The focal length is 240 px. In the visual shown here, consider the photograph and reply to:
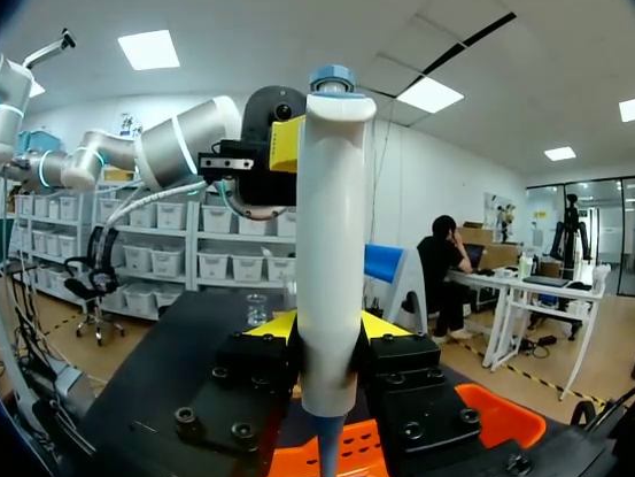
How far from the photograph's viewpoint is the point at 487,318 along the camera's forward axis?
8.068ft

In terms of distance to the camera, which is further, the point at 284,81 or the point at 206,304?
the point at 284,81

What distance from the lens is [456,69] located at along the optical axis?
1.61 metres

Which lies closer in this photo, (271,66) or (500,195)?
(271,66)

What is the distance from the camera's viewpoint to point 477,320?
97.21 inches

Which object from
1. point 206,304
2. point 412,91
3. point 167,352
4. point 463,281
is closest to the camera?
point 167,352

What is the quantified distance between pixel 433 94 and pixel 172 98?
10.266ft

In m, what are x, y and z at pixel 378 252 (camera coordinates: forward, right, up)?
(0.500, 0.128, -0.030)

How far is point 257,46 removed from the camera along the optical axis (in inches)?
64.43

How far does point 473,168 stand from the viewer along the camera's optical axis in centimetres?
355.1

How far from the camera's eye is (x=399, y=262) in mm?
418

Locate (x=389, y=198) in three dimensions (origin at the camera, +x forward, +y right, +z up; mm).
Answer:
(3084, 957, 529)

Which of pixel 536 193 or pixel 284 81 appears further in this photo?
pixel 536 193

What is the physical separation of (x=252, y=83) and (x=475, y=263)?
3.00 m

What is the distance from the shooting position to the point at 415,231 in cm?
321.7

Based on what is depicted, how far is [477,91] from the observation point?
1863 millimetres

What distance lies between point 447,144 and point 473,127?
2.239ft

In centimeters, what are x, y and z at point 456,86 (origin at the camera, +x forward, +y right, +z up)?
(189.7, 147.3, 160.6)

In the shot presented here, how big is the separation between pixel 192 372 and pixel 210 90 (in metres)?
3.00

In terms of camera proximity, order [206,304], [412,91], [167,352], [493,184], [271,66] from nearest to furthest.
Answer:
[167,352] < [206,304] < [271,66] < [412,91] < [493,184]

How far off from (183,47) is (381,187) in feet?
9.45

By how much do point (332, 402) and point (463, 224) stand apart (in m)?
4.12

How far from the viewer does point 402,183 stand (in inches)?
123.51
